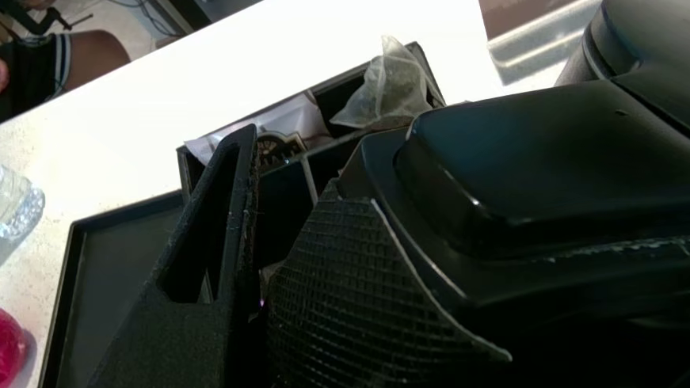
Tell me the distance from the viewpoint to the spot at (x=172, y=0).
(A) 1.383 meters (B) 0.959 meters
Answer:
A
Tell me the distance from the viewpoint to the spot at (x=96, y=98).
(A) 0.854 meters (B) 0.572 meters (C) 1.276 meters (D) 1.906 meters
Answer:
B
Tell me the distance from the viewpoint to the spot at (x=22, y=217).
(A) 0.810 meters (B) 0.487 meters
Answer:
B
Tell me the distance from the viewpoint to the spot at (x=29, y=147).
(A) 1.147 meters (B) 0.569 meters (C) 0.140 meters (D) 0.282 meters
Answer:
B
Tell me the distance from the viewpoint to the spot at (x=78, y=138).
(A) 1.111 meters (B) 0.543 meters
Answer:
B
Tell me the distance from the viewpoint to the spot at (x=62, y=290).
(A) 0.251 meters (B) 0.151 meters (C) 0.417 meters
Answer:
C
